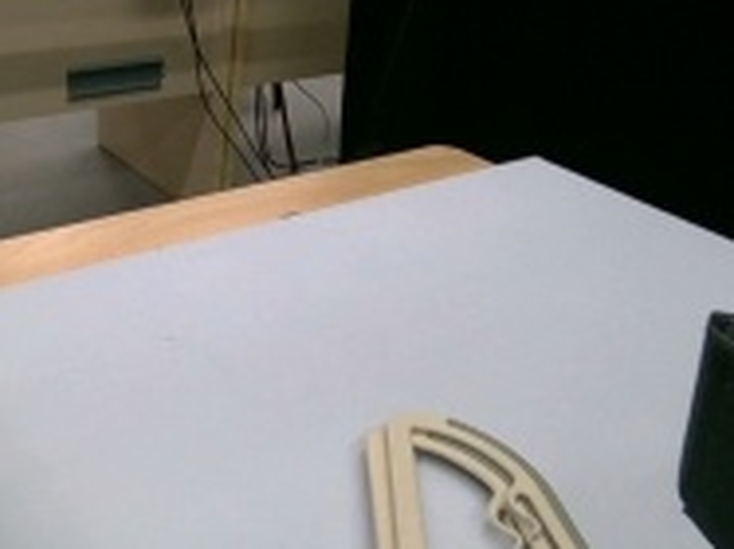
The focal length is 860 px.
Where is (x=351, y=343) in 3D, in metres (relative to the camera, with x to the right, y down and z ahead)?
(-0.011, 0.040, 0.498)

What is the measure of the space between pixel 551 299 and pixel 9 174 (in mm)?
1780

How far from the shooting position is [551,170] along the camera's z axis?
0.784 meters

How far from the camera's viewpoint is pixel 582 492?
41.6 cm

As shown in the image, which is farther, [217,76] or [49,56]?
[217,76]

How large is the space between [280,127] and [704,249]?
1.569 metres

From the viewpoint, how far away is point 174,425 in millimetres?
406

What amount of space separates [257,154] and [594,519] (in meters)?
1.689

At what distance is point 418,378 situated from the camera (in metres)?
0.477

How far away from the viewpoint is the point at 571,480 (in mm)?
422

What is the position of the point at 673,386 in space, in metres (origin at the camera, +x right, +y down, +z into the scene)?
(0.165, 0.063, 0.510)

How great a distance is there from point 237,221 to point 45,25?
106.1 cm

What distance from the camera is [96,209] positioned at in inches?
75.40

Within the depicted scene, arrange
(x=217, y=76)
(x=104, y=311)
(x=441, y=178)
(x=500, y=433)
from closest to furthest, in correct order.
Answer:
(x=500, y=433) → (x=104, y=311) → (x=441, y=178) → (x=217, y=76)

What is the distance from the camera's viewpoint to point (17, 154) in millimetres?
2140

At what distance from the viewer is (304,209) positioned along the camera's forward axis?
26.90 inches

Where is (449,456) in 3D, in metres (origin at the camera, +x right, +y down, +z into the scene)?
(0.037, 0.087, 0.418)

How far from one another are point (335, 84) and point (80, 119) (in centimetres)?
75.8

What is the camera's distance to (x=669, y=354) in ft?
1.764

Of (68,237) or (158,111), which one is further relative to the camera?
(158,111)

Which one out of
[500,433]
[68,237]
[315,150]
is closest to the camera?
[500,433]

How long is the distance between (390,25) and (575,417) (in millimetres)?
1210

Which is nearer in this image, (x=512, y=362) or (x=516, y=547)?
(x=516, y=547)
